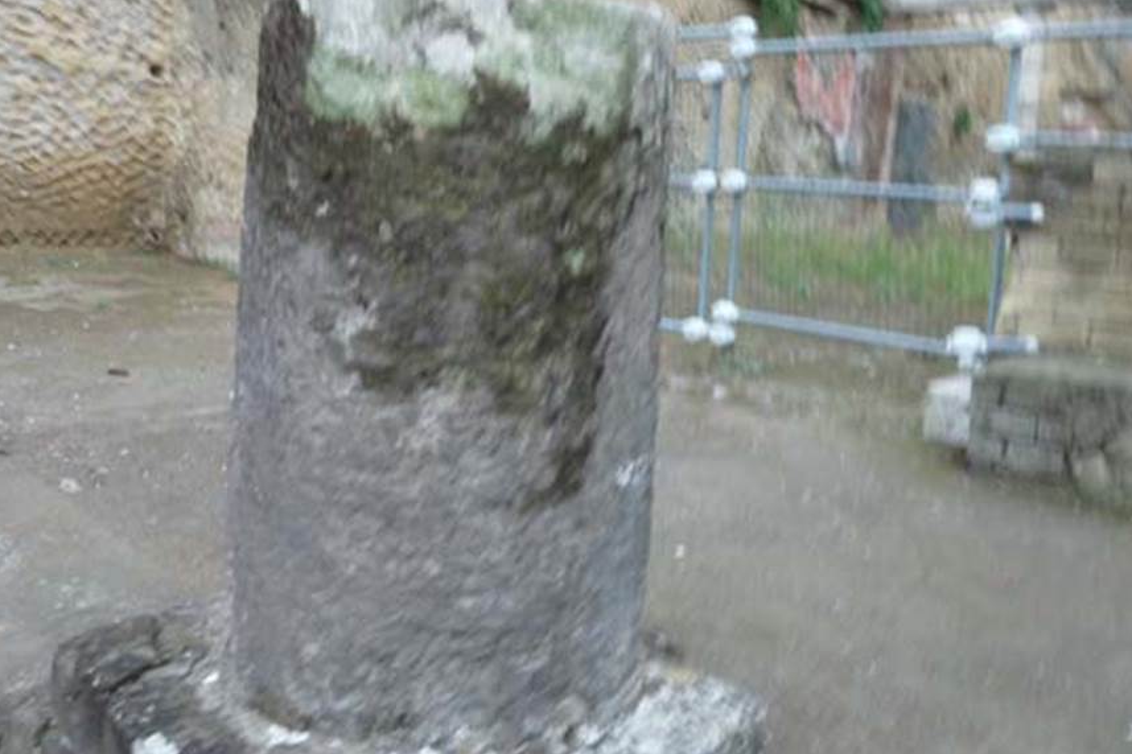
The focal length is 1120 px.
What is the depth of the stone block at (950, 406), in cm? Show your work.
Opposite edges: (956, 374), (952, 448)
Actual size ~ 22.1 cm
Size in pixels = sqrt((956 - 952)**2 + (448 - 374)**2) = 74 px
Distance from the camera = focal length * actual size / size in pixels = 1120 * 22.1 / 74 = 334.5 cm
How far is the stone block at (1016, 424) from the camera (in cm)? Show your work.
Opposite edges: (988, 419), (1037, 426)
Actual size ~ 13.1 cm
Size in pixels = sqrt((1037 - 988)**2 + (426 - 419)**2) = 49 px
Distance from the camera = focal length * actual size / size in pixels = 1120 * 13.1 / 49 = 299.4 cm
